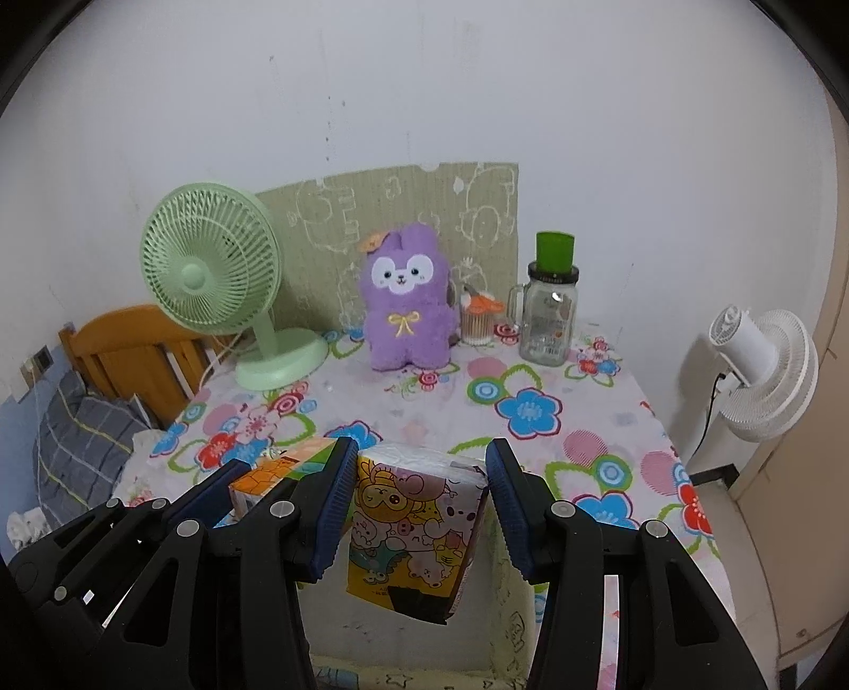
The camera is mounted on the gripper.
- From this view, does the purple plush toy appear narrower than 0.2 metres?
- Yes
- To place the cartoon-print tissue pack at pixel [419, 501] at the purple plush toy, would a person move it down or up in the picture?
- Up
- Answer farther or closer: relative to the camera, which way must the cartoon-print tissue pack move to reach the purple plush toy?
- Farther
